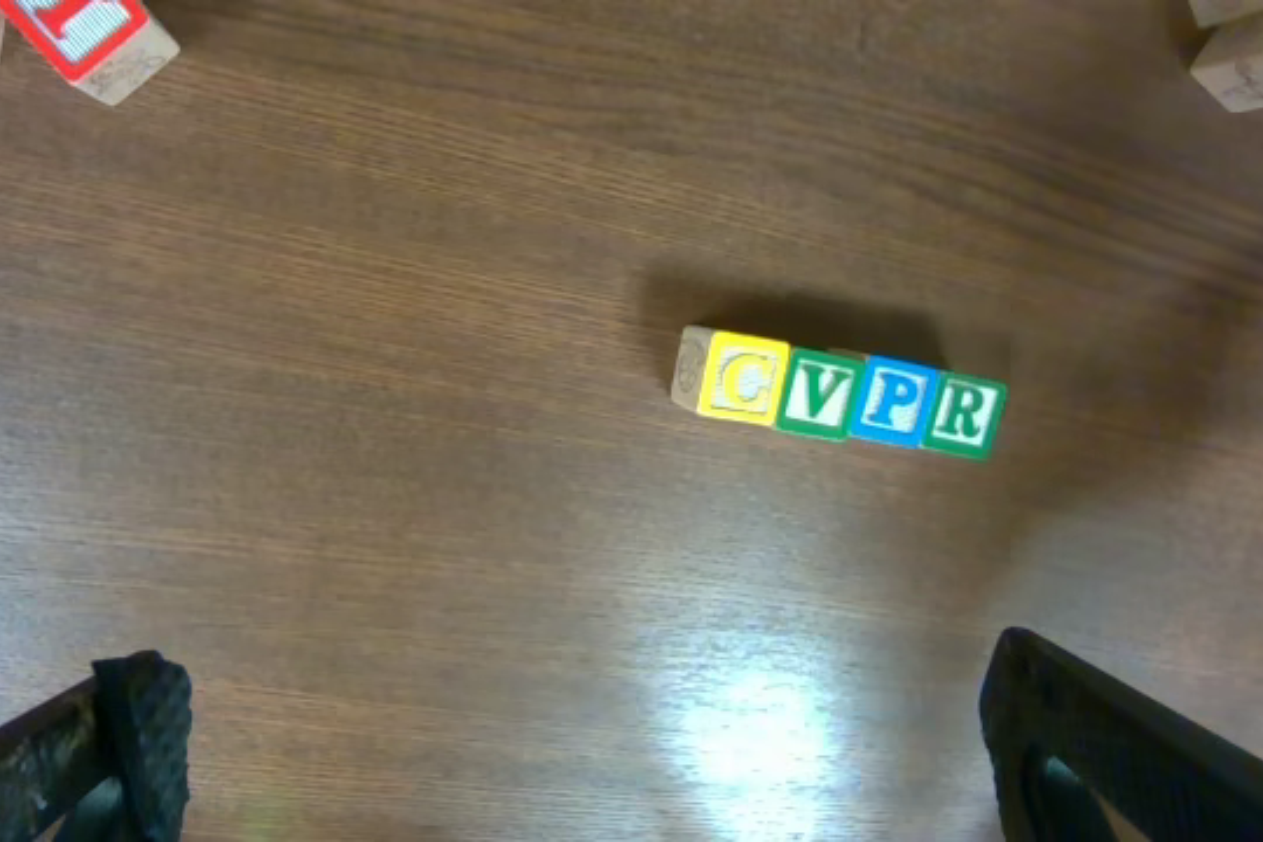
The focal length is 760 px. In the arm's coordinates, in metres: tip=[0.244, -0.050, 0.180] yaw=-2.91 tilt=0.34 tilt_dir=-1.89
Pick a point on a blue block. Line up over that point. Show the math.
Blue block: pixel (901, 384)
Going straight down, the gripper lands at: (464, 429)
Error right in the image: about 0.156 m
Error up in the image: about 0.019 m
Image right, in the arm's axes = (cos(yaw), sin(yaw)) = (cos(-2.91), sin(-2.91)) = (-0.973, -0.230)
Image up, in the arm's axes = (-sin(yaw), cos(yaw)) = (0.230, -0.973)
Move = error right * image right + error up * image up = 0.156 * (-0.973, -0.230) + 0.019 * (0.230, -0.973) = (-0.147, -0.054) m
New position = tip + move = (0.244, -0.050) + (-0.147, -0.054) = (0.097, -0.104) m
Distance to move = sqrt((-0.147)^2 + (-0.054)^2) = 0.157 m
Already lined up (within 0.02 m)? 0.157 >= 0.02, so no
